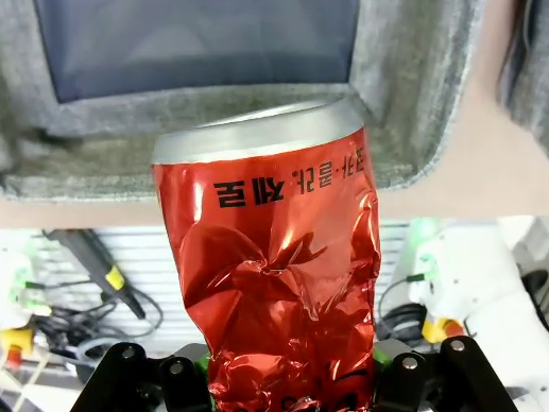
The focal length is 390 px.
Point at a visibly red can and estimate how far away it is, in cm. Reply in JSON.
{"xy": [268, 195], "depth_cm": 8.2}
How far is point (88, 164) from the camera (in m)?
0.243
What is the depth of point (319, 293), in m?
0.092
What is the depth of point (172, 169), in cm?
8.5
